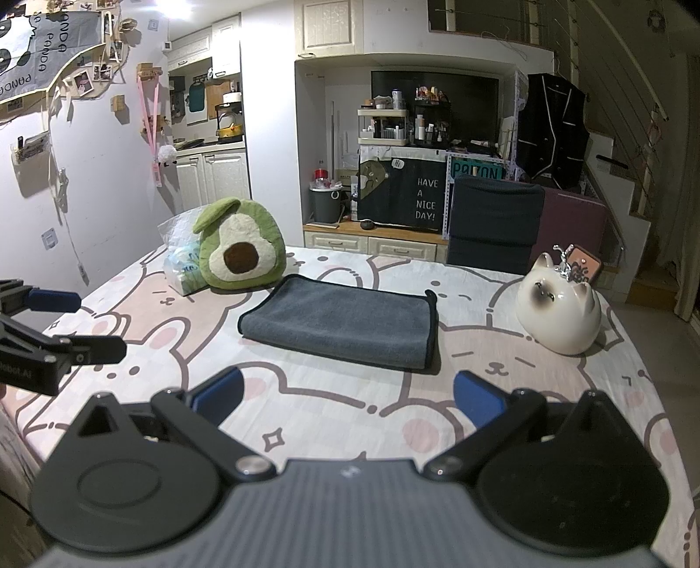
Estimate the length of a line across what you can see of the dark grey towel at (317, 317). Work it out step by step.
Actual size ≈ 30.4 cm
Endpoints: (251, 310), (436, 332)
Size in pixels = sqrt((436 - 251)^2 + (332 - 310)^2) = 186 px
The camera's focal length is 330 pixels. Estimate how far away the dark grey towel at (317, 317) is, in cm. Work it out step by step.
Depth = focal length * actual size / size in pixels = 330 * 30.4 / 186 = 53.9 cm
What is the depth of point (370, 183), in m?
2.20
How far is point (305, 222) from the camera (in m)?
2.42
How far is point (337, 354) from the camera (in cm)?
45.7
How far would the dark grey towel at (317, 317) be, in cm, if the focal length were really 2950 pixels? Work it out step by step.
Depth = focal length * actual size / size in pixels = 2950 * 30.4 / 186 = 482.2 cm
